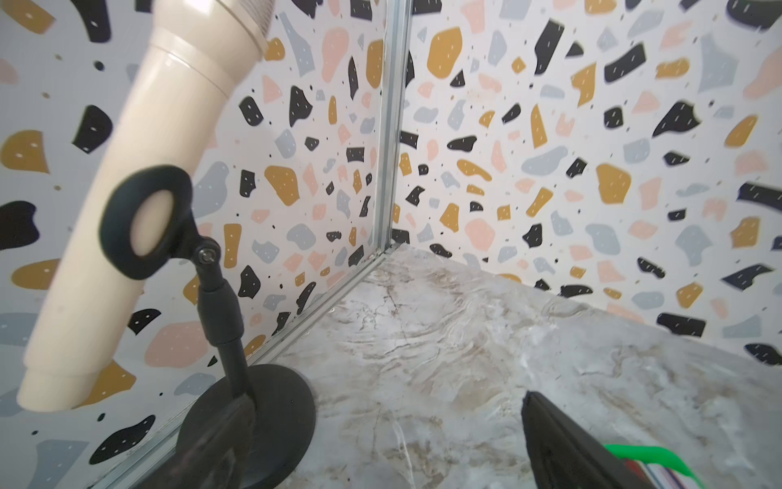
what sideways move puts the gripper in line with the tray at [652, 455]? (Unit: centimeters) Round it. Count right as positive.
22

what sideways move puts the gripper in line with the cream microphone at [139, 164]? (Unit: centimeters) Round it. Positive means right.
-12

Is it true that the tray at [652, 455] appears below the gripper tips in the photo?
yes

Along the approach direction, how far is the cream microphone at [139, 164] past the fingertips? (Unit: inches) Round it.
3

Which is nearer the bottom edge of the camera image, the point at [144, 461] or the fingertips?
the point at [144, 461]

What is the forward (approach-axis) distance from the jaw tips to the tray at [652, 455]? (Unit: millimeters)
72

